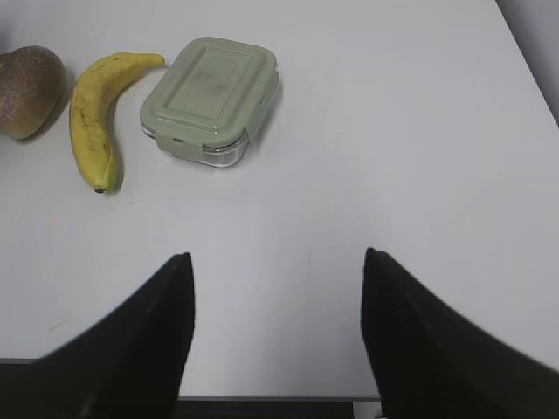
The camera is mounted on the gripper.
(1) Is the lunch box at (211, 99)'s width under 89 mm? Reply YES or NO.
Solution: NO
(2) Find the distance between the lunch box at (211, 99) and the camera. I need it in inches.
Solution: 15.8 in
